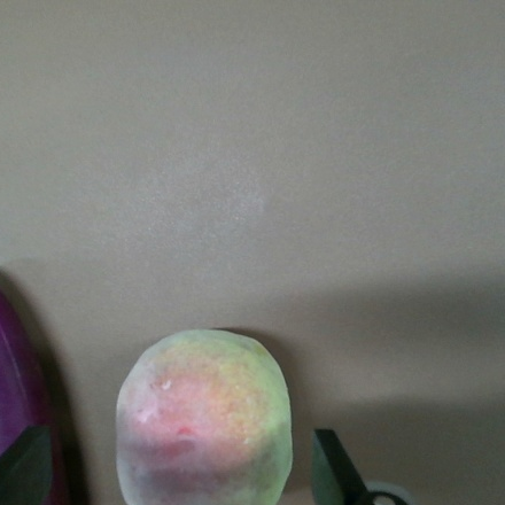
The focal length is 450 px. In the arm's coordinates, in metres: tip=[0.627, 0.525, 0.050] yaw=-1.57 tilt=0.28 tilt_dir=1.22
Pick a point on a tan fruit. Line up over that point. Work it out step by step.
Tan fruit: at (203, 432)
Spot straight below the gripper: (184, 438)
Offset right in the image ≈ 0.010 m
Offset up in the image ≈ 0.006 m
Image right, in the arm's axes = (cos(yaw), sin(yaw)) = (cos(-1.57), sin(-1.57)) = (0.001, -1.000)
Image up, in the arm's axes = (-sin(yaw), cos(yaw)) = (1.000, 0.001)
Move = offset right × image right + offset up × image up = 0.010 × (0.001, -1.000) + 0.006 × (1.000, 0.001) = (0.006, -0.010) m
New position = tip + move = (0.627, 0.525) + (0.006, -0.010) = (0.633, 0.515) m
Distance to move = √(0.006² + (-0.010)²) = 0.012 m
Already lined up (within 0.02 m)? 0.012 < 0.02, so yes
